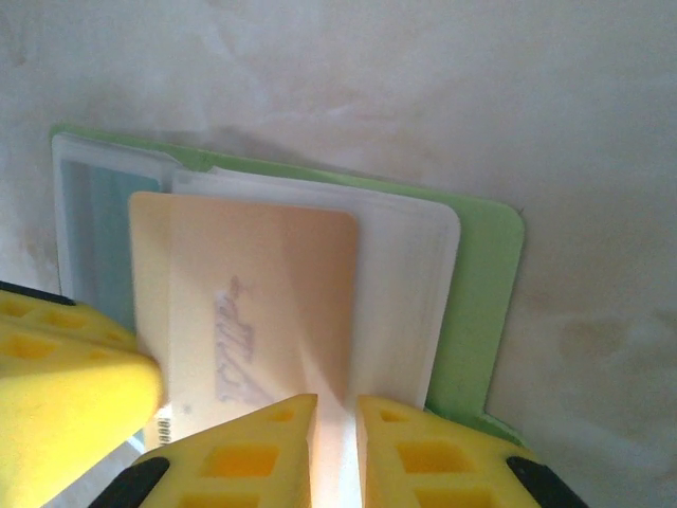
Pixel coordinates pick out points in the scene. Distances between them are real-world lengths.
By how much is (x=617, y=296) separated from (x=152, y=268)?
9.5cm

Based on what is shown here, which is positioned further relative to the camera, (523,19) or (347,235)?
(347,235)

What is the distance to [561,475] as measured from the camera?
7.4 centimetres

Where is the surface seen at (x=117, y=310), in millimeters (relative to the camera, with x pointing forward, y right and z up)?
(135, -72, -17)

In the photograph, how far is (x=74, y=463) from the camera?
9.1 cm

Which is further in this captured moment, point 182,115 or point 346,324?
point 182,115

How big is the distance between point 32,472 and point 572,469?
10.5 centimetres

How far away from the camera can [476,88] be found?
6.8cm

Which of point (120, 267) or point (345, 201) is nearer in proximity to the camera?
point (345, 201)

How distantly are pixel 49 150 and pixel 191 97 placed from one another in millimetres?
83

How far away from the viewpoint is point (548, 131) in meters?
0.064

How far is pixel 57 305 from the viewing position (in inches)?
4.54

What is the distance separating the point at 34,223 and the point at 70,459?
0.120 metres

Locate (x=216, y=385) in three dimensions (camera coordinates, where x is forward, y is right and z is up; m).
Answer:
(0.102, -0.030, -0.031)

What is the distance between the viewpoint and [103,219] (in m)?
0.131

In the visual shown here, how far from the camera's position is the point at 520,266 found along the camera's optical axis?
70mm

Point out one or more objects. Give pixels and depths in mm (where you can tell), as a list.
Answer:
- green cover (487, 287): 74 mm
- clear sleeve (407, 287)

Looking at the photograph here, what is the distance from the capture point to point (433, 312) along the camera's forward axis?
8.0 centimetres
